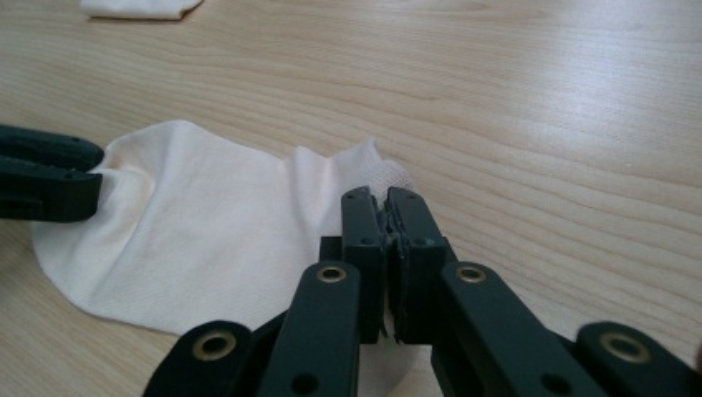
camera to the sock seen at (206, 224) distance pls
1) 274 millimetres
2) 145 millimetres
Answer: 2) 145 millimetres
Give the 3D distance separating the sock seen at (206, 224) and the spot at (62, 318).
1) 64 millimetres
2) 131 millimetres
Answer: 1) 64 millimetres
distance the spot at (28, 225) and the spot at (169, 326)
1) 341 millimetres
2) 99 millimetres
3) 150 millimetres
4) 226 millimetres
Answer: 2) 99 millimetres
Could you estimate how far the spot at (148, 214) is from the camera?
1) 153 millimetres
2) 108 millimetres
Answer: 1) 153 millimetres
At what distance from the camera does the spot at (398, 258) appear?
1) 81 millimetres
2) 140 millimetres
3) 240 millimetres
4) 47 millimetres
Answer: 1) 81 millimetres
what is distance of the spot at (62, 318) to the camera
1) 137 millimetres
2) 285 millimetres
3) 66 millimetres
4) 32 millimetres
Answer: 1) 137 millimetres
How far is the spot at (409, 273) from where the picture was taken?
1) 109 millimetres
2) 77 millimetres
Answer: 2) 77 millimetres
What's the depth to the spot at (169, 326)?
1) 71 millimetres
2) 40 millimetres
3) 125 millimetres
4) 22 millimetres
Answer: 3) 125 millimetres
